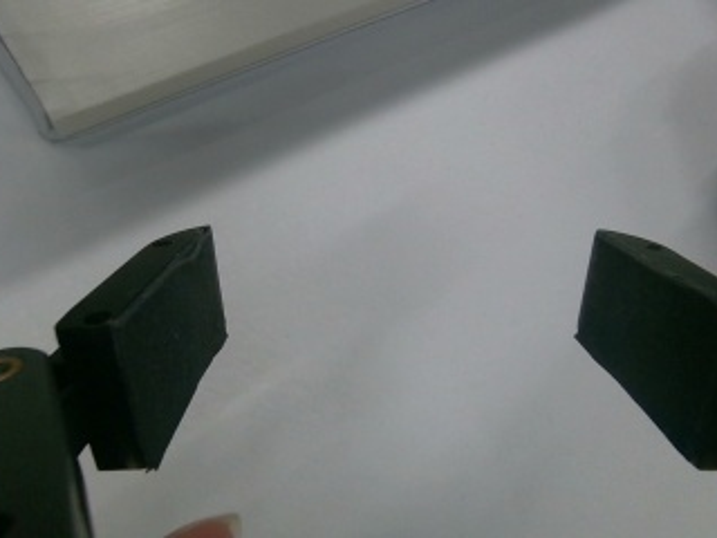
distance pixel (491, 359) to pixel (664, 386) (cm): 9.8
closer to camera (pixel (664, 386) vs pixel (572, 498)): pixel (664, 386)
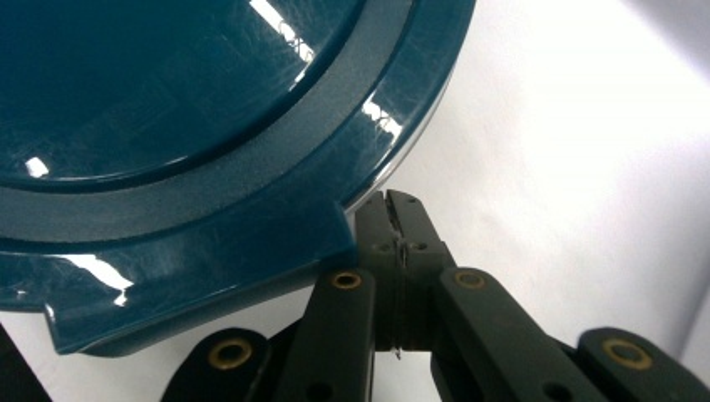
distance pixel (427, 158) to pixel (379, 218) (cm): 4.7
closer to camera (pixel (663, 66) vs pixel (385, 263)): pixel (385, 263)
